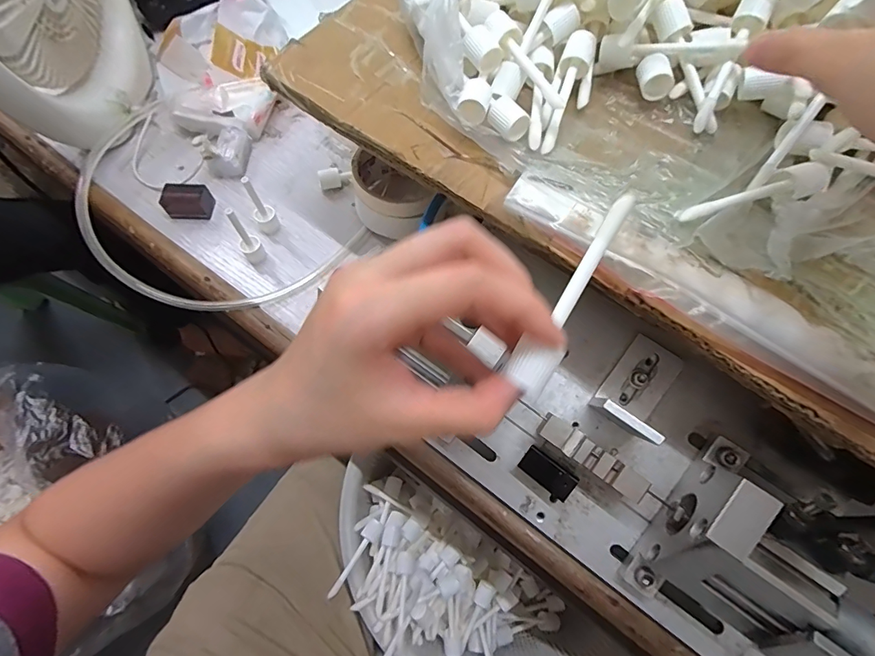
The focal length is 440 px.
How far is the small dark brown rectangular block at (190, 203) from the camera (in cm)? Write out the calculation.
Endpoints: (158, 201), (215, 202)
True size ≈ 5.4 cm
Size in pixels = √((215 − 158)² + (202 − 201)²) = 57 px
Depth = focal length × true size ÷ size in pixels = 440 × 5.4 ÷ 57 = 41.7 cm
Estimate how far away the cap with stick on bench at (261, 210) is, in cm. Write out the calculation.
Endpoints: (248, 176), (270, 234)
True size ≈ 5.5 cm
Size in pixels = √((270 − 248)² + (234 − 176)²) = 62 px
Depth = focal length × true size ÷ size in pixels = 440 × 5.5 ÷ 62 = 39.0 cm
